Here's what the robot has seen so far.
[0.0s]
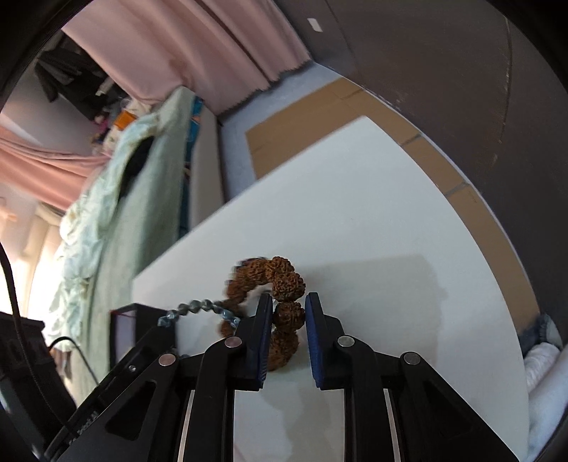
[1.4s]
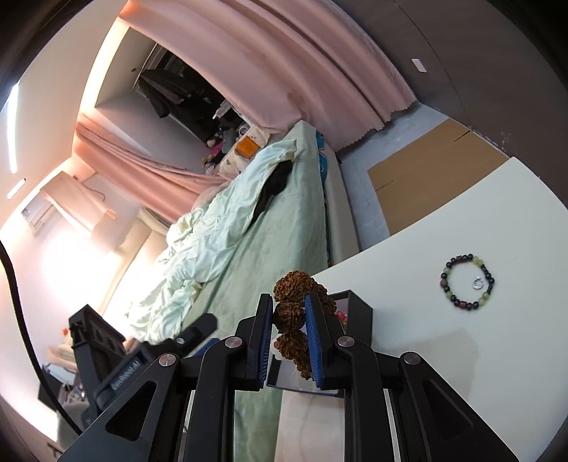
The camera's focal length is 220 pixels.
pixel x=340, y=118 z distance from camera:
132 centimeters
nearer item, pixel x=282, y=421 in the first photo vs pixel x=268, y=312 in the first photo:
pixel x=268, y=312 in the first photo
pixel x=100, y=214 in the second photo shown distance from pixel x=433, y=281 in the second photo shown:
270 centimeters
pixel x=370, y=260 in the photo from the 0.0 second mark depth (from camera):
14 centimeters
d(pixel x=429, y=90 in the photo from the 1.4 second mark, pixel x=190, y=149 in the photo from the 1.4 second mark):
234 centimeters
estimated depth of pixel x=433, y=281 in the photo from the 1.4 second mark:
21 centimeters
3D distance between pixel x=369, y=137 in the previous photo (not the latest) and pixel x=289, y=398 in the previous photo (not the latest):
23 centimeters
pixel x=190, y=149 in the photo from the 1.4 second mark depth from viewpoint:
214 centimeters
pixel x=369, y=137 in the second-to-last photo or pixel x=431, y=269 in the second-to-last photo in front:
pixel x=431, y=269 in the second-to-last photo
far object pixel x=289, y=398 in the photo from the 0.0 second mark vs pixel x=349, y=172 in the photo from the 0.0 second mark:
pixel x=349, y=172 in the photo from the 0.0 second mark
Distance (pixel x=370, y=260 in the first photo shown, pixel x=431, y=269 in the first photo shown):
4 centimeters
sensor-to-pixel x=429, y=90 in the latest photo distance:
84 centimeters
